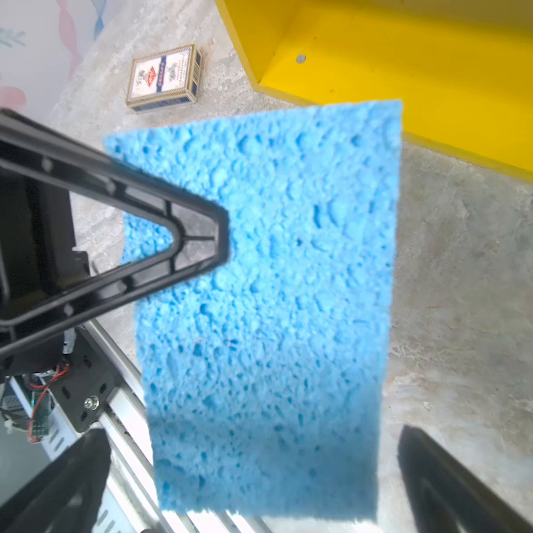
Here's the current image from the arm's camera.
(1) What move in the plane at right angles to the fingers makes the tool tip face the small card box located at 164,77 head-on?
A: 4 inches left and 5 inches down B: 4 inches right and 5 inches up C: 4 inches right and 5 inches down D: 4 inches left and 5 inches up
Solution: D
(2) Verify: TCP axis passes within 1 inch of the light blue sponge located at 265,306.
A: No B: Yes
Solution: A
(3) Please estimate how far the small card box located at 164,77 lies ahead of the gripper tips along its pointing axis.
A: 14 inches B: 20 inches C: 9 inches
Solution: A
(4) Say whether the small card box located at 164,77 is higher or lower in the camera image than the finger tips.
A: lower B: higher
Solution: B
